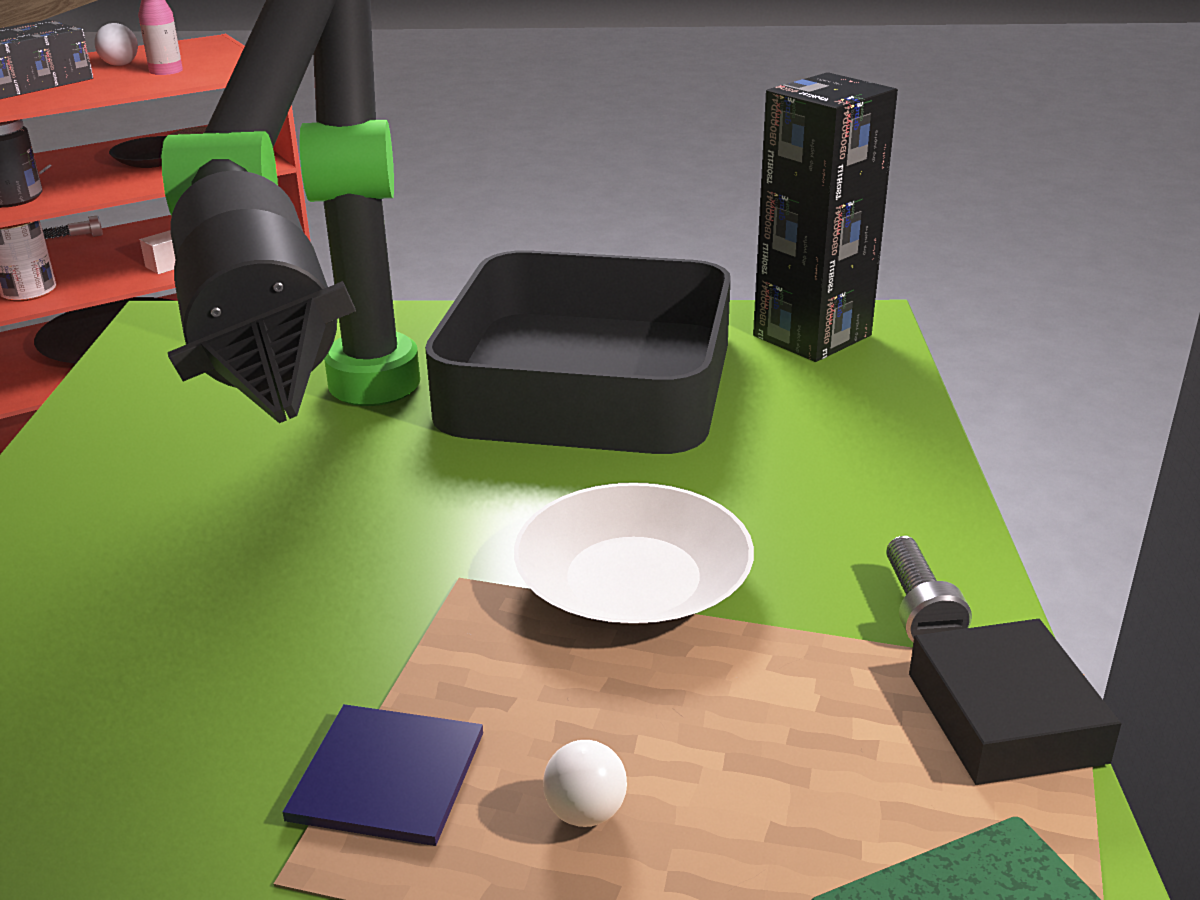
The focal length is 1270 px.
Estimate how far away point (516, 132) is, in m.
3.71
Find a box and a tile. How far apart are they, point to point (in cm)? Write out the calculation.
Box: at (1012, 701), depth ≈ 64.7 cm
Tile: at (385, 774), depth ≈ 64.0 cm
Offset across the image ≈ 32.1 cm
Depth offset = 64.7 - 64.0 = 0.7 cm
Straight-line distance = √(offset across the image² + depth offset²) = √(32.1² + 0.7²) = 32.1 cm
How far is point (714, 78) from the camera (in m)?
4.19
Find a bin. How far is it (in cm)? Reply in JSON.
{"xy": [582, 334], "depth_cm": 108.7}
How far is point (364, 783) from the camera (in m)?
0.64
